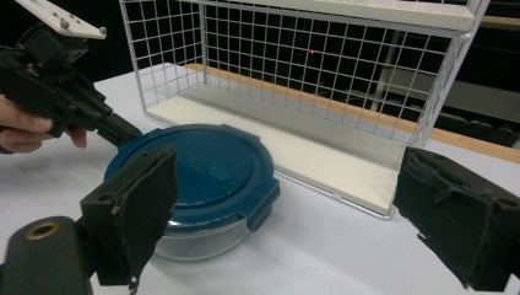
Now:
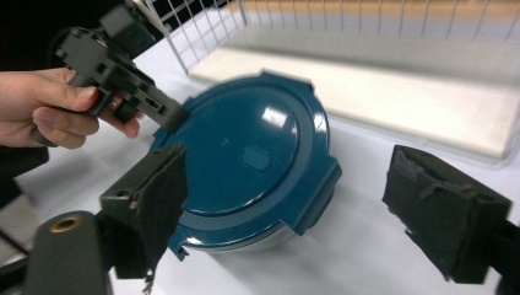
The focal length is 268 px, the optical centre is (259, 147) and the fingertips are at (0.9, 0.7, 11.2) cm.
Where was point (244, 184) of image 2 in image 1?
[209, 189]
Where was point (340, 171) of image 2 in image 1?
[279, 191]
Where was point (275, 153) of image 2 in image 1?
[234, 172]
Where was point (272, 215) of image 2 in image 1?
[232, 209]
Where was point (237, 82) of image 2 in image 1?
[199, 125]
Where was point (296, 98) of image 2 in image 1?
[248, 143]
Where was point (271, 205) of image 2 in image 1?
[230, 204]
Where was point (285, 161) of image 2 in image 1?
[242, 178]
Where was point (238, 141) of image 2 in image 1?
[203, 162]
